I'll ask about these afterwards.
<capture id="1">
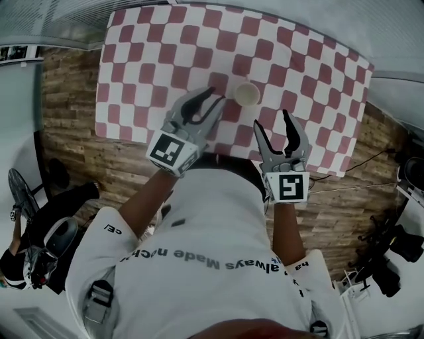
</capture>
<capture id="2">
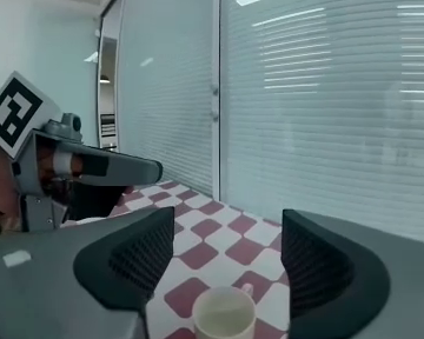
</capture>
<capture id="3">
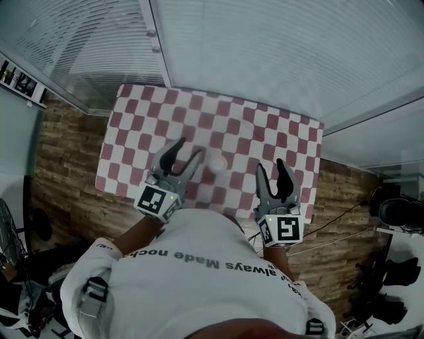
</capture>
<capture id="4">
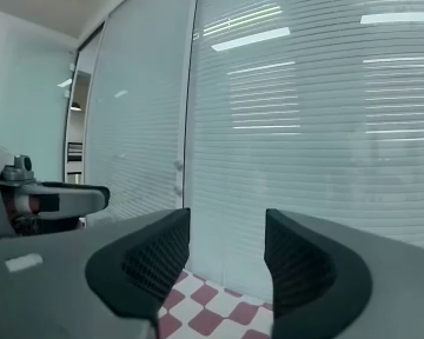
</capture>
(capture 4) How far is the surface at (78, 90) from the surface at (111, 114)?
182.4 cm.
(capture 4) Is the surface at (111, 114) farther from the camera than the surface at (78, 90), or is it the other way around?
The surface at (78, 90).
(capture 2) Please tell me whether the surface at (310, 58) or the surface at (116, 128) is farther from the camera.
The surface at (116, 128).
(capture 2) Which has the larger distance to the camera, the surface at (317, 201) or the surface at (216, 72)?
The surface at (216, 72).
